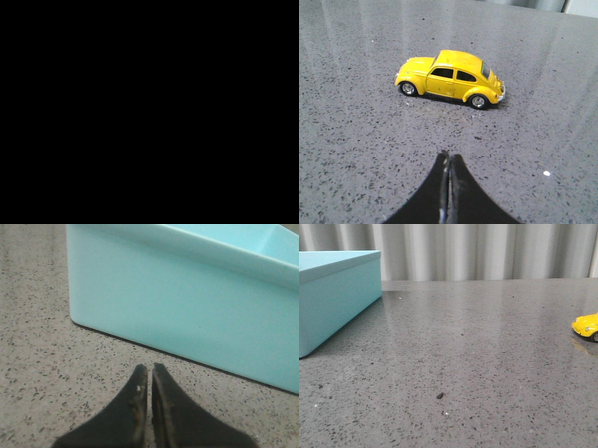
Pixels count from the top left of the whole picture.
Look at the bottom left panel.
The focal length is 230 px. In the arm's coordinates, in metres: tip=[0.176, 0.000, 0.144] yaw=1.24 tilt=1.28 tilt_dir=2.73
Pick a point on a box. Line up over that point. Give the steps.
Box: at (186, 308)
Going straight down, the gripper lands at: (126, 434)
Offset right in the picture ~ 0.025 m
Offset up in the picture ~ 0.070 m
Picture right, in the arm's axes = (cos(yaw), sin(yaw)) = (cos(1.24), sin(1.24)) = (0.325, 0.946)
Picture up, in the arm's axes = (-sin(yaw), cos(yaw)) = (-0.946, 0.325)
Move = offset right * picture right + offset up * picture up = 0.025 * (0.325, 0.946) + 0.070 * (-0.946, 0.325) = (-0.058, 0.046) m
New position = tip + move = (0.176, 0.000) + (-0.058, 0.046) = (0.118, 0.046) m
Length of the move = sqrt((-0.058)**2 + 0.046**2) = 0.074 m
Already lined up (within 0.02 m)? 0.074 >= 0.02, so no
